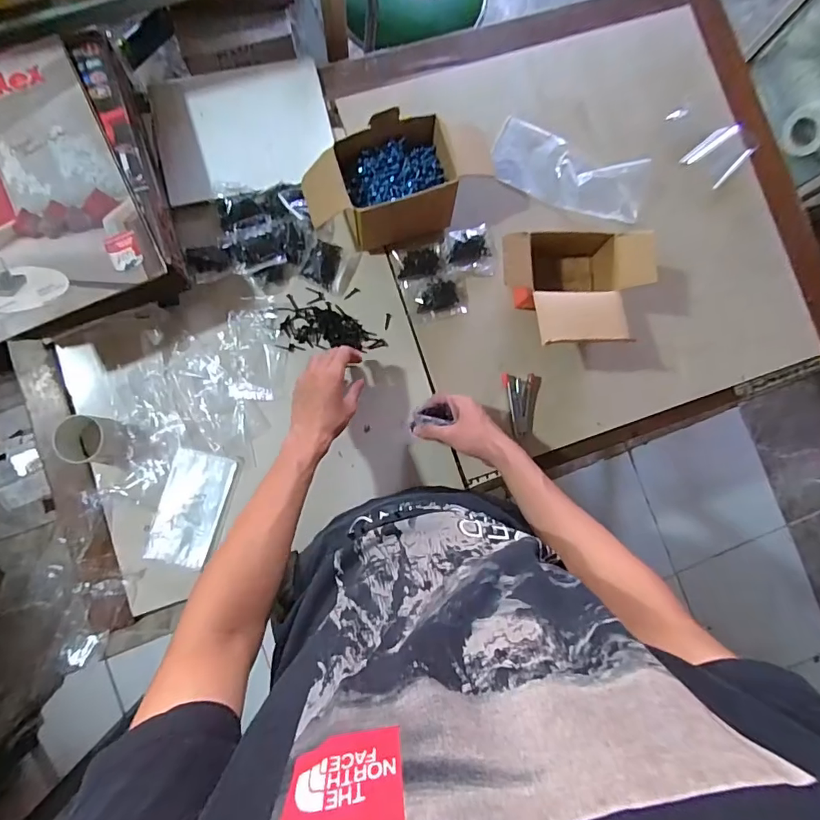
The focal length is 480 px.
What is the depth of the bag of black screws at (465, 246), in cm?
70.4
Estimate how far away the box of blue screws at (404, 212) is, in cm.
66.5
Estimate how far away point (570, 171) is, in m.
0.714
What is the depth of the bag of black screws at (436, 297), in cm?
69.7
